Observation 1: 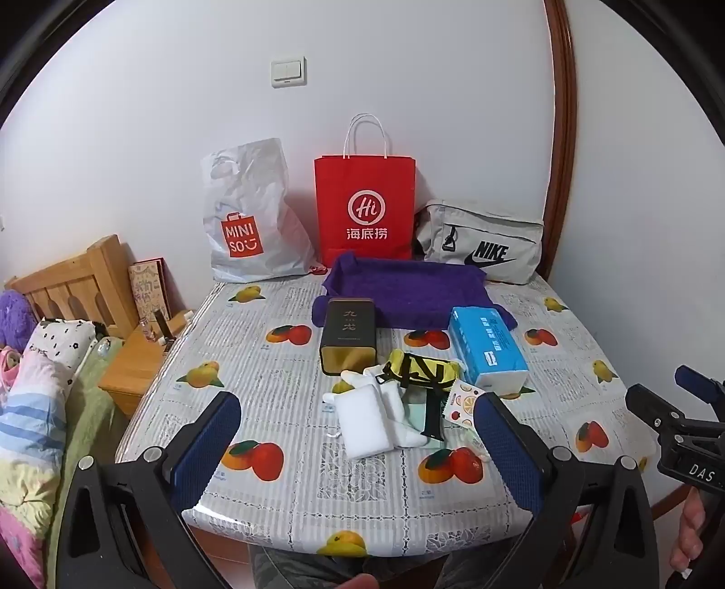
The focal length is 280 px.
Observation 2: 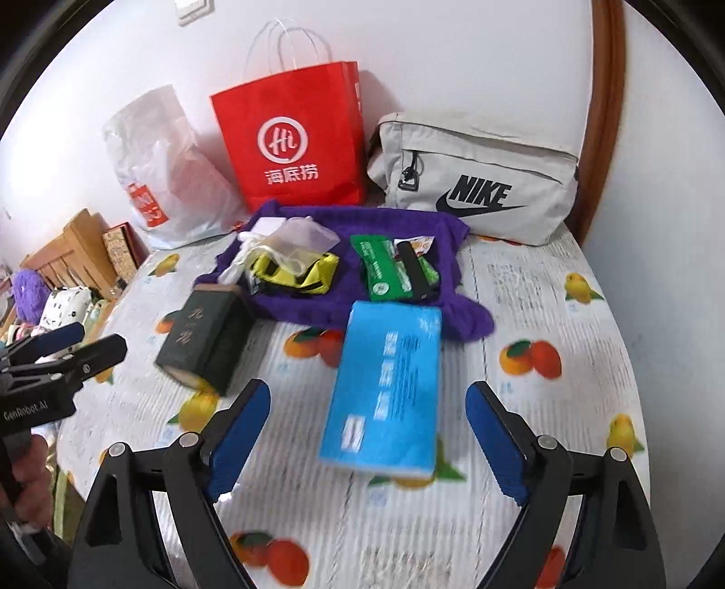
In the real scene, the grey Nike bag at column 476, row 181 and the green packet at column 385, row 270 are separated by 19.9cm, point to point.
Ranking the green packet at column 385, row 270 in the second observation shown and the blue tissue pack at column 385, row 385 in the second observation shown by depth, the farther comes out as the green packet.
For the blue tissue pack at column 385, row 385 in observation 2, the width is 8.5cm.
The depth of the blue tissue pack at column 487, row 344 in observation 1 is 38.2cm.
